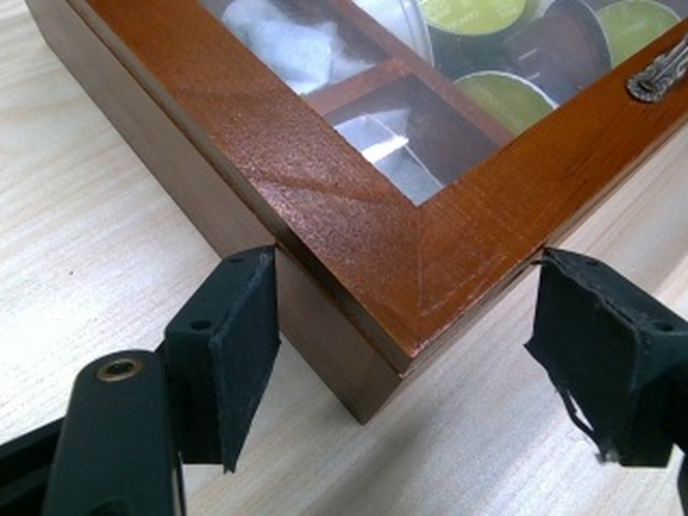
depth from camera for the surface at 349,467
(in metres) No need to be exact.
It's about 0.12 metres away.

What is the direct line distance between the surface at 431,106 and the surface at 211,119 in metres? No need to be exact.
About 0.06 metres apart.

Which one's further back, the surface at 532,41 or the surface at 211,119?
The more distant is the surface at 532,41.

